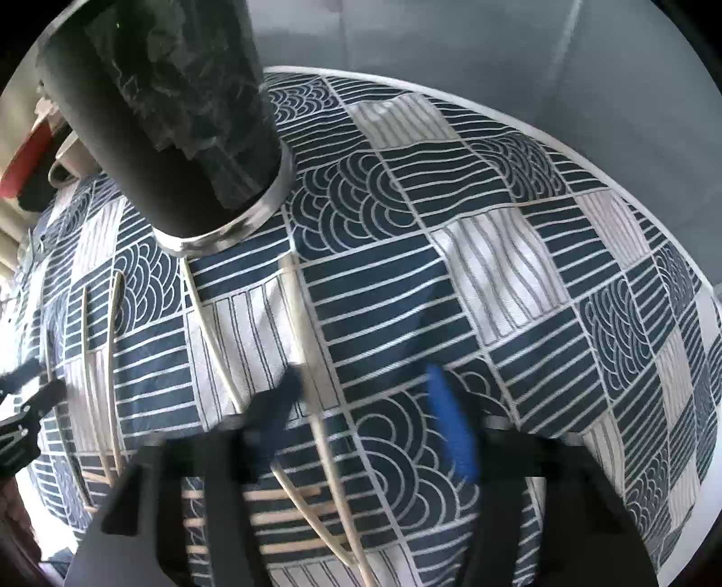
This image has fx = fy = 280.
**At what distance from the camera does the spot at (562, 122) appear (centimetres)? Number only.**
15.8

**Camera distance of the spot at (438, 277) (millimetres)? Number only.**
141

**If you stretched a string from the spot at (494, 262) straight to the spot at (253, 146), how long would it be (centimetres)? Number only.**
14.6

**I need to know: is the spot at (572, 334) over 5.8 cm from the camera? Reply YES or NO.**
YES.

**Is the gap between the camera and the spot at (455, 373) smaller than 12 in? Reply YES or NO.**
YES.

